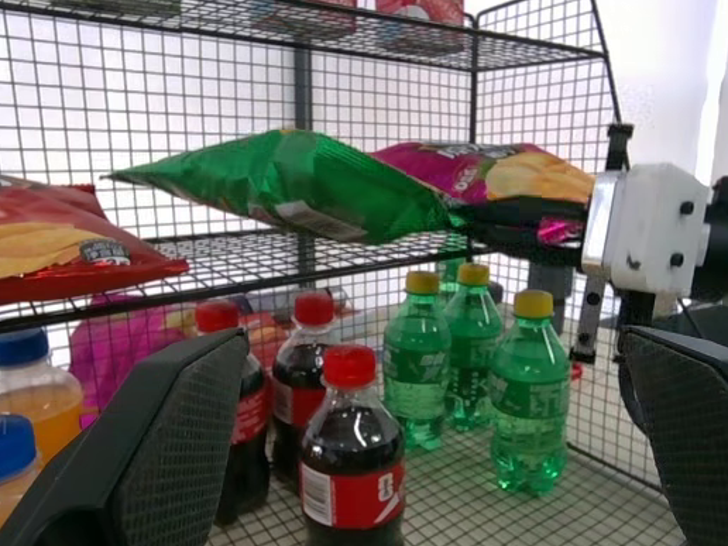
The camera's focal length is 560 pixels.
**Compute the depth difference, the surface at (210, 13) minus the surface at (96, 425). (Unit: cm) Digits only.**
29.5

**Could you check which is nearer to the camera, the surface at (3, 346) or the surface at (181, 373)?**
surface at (181, 373)

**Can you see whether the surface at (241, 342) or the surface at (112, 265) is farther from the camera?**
surface at (112, 265)

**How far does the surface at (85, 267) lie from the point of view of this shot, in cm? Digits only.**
19.2

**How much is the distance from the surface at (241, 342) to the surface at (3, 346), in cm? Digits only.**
26.5

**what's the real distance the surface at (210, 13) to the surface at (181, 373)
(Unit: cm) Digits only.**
34.5

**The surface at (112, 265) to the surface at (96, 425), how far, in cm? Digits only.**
14.1

